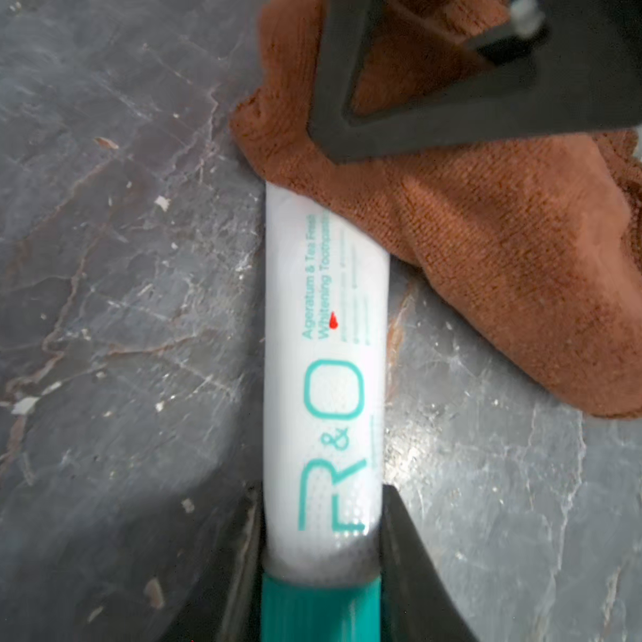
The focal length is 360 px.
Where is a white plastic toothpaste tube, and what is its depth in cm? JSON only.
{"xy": [326, 261], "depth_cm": 10.0}
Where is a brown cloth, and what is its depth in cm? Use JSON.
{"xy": [522, 221], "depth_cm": 10.4}
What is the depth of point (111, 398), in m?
0.097
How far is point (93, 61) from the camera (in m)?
0.121
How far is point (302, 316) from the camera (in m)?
0.094
